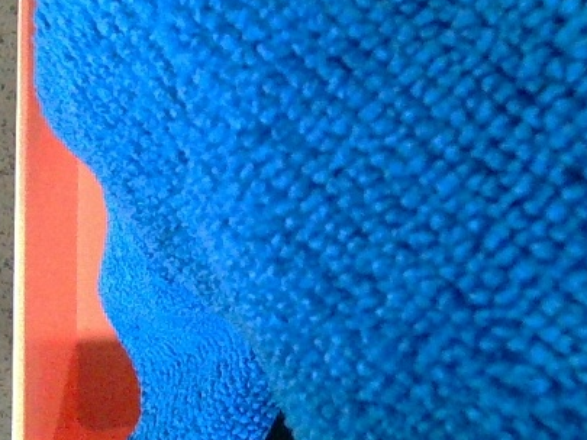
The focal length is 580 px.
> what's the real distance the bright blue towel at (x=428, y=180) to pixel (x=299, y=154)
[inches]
Pixel (x=299, y=154) lies at a distance from the bright blue towel at (x=428, y=180) of about 0.5 in.
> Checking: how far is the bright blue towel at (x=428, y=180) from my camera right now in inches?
The bright blue towel at (x=428, y=180) lies at roughly 2.3 in from the camera.
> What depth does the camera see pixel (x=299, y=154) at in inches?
The camera sees pixel (x=299, y=154) at a depth of 2.4 in.
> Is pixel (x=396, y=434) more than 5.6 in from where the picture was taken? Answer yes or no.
No
